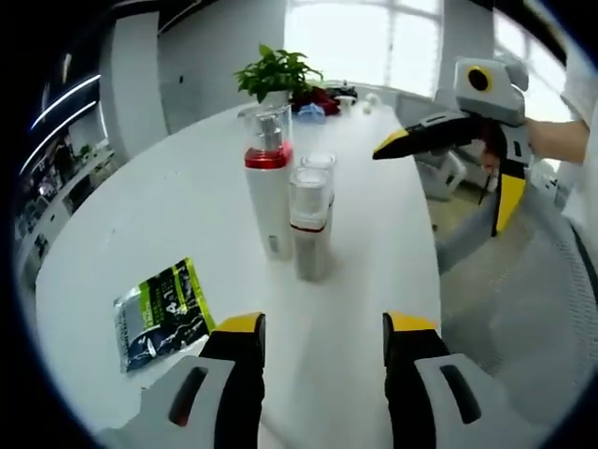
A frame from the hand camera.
Which vertical line of a 3x3 composition grid lies closer to the green-and-dark packet at (163,313): left or right? Answer: left
Which side of the green-and-dark packet at (163,313) would I tap, left or right as seen in the image, to move it closer to the smaller white bottle at (310,181)? Answer: left
Would a line sliding down from the top of the photo reach the green-and-dark packet at (163,313) before the smaller white bottle at (310,181)? Answer: no
